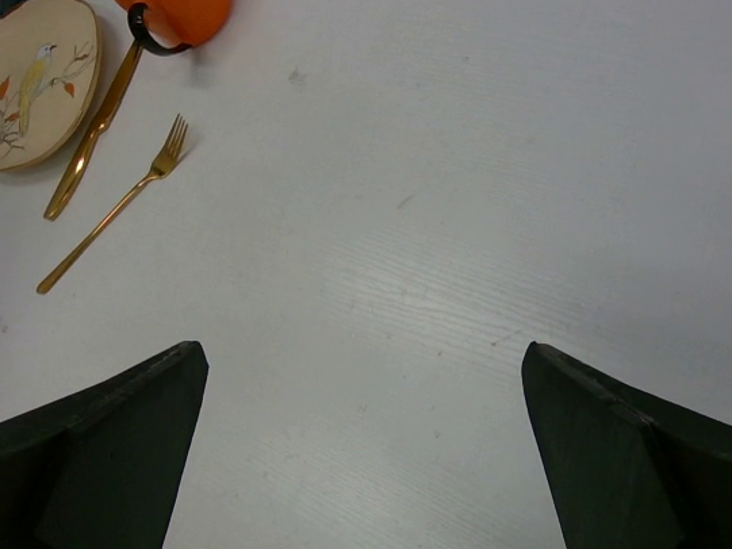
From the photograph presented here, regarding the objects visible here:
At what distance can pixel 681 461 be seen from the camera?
7.3 centimetres

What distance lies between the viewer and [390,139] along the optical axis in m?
0.399

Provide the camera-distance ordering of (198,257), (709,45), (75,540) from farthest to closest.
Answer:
(198,257), (709,45), (75,540)

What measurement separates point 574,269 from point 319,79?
25.1 centimetres

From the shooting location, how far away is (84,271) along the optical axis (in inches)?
18.64

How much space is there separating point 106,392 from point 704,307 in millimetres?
317

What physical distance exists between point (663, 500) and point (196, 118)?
0.470 meters

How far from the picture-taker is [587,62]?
14.26 inches

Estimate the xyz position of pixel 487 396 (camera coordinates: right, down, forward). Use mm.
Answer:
(76, 77, 334)

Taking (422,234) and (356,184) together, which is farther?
(356,184)

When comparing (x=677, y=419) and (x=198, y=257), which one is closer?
(x=677, y=419)

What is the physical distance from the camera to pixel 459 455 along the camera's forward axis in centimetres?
33.1

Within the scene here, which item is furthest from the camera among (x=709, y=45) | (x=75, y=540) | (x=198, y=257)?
(x=198, y=257)

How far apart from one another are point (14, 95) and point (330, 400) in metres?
0.477

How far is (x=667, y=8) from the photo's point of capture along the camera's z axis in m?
0.353

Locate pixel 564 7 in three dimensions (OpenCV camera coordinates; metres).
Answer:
(0.141, -0.190, 0.378)

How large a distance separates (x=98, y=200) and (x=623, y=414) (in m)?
0.502

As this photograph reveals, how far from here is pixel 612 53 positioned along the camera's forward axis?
359 mm

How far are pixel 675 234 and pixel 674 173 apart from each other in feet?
0.130

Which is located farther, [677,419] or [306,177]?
[306,177]

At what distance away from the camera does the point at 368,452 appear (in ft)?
1.150

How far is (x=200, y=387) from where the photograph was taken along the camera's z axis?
0.482 feet

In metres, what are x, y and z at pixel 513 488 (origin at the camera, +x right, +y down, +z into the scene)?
(0.088, 0.128, 0.317)
